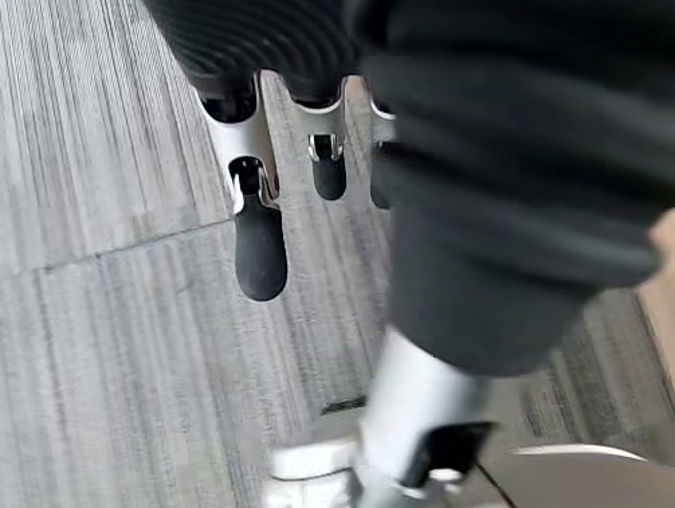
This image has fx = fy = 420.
real distance the spot at (106, 379) to the spot at (446, 394):
66.8 cm
real distance the spot at (61, 428) to the spot at (447, 340):
72.0 cm
real distance the spot at (226, 94) to the spot at (451, 428):
9.6 cm
sensor-to-spot at (447, 340) distance:
6.6 cm
